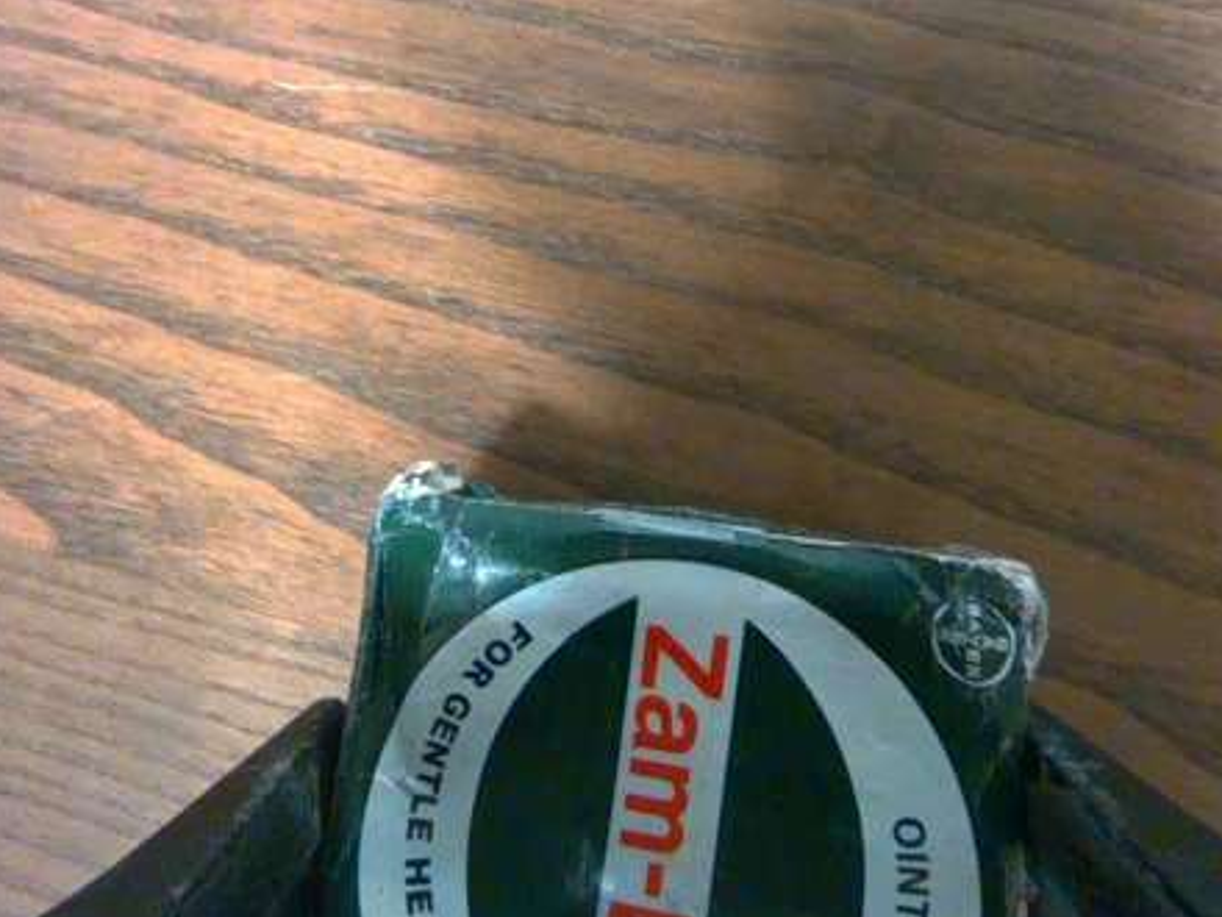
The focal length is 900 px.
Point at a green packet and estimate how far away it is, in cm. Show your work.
Position in the image: (690, 709)
Edge pixels: (354, 703), (1018, 755)
Size in pixels = √((1018 − 354)² + (755 − 703)²) = 666 px
Actual size ≈ 5.7 cm
Depth = focal length × actual size / size in pixels = 900 × 5.7 / 666 = 7.7 cm
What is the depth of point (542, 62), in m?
0.119
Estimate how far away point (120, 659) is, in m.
0.110
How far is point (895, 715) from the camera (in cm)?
7.5
